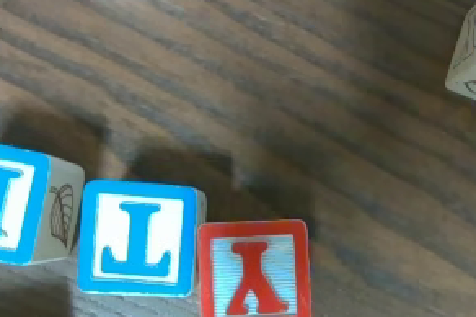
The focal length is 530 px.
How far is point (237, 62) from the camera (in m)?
0.17
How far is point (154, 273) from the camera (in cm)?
14.1
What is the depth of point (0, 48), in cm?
16.7
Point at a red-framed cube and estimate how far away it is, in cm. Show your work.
Pixel: (255, 263)
Opposite edges: (199, 279), (308, 274)
Apparent size = sqrt((308 - 199)**2 + (279 - 274)**2) = 109 px
Actual size ~ 3.0 cm
Distance from the camera = focal length * actual size / apparent size = 530 * 3.0 / 109 = 14.6 cm
